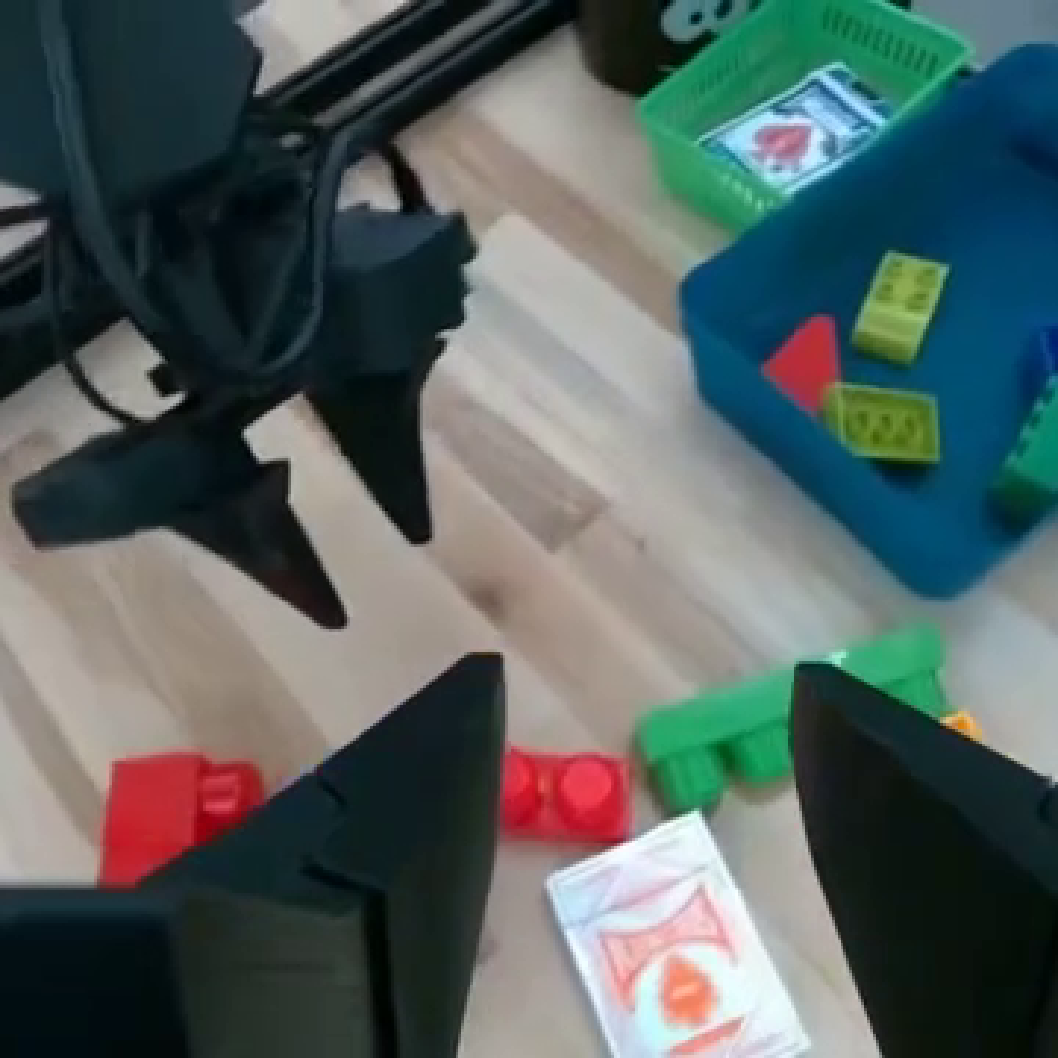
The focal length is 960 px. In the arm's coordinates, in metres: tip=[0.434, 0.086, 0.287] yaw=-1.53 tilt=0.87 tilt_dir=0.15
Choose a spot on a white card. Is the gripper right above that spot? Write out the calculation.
White card: pixel (645, 927)
Going straight down, the gripper lands at: (686, 943)
Gap right in the image ≈ -0.015 m
Gap up in the image ≈ 0.006 m
Image right, in the arm's axes = (cos(yaw), sin(yaw)) = (cos(-1.53), sin(-1.53)) = (0.041, -0.999)
Image up, in the arm's axes = (-sin(yaw), cos(yaw)) = (0.999, 0.041)
Move = gap right · image right + gap up · image up = -0.015 · (0.041, -0.999) + 0.006 · (0.999, 0.041) = (0.005, 0.015) m
Goal = tip + move = (0.434, 0.086) + (0.005, 0.015) = (0.439, 0.101) m
Length of the move = √(0.005² + 0.015²) = 0.016 m
Lined up (within 0.02 m)? 0.016 < 0.02, so yes
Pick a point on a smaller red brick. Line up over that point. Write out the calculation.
Smaller red brick: pixel (565, 792)
Going straight down, the gripper lands at: (686, 943)
Gap right in the image ≈ -0.042 m
Gap up in the image ≈ 0.052 m
Image right, in the arm's axes = (cos(yaw), sin(yaw)) = (cos(-1.53), sin(-1.53)) = (0.041, -0.999)
Image up, in the arm's axes = (-sin(yaw), cos(yaw)) = (0.999, 0.041)
Move = gap right · image right + gap up · image up = -0.042 · (0.041, -0.999) + 0.052 · (0.999, 0.041) = (0.050, 0.044) m
Goal = tip + move = (0.434, 0.086) + (0.050, 0.044) = (0.484, 0.130) m
Length of the move = √(0.050² + 0.044²) = 0.067 m
Already lined up (within 0.02 m)? 0.067 ≥ 0.02, so no
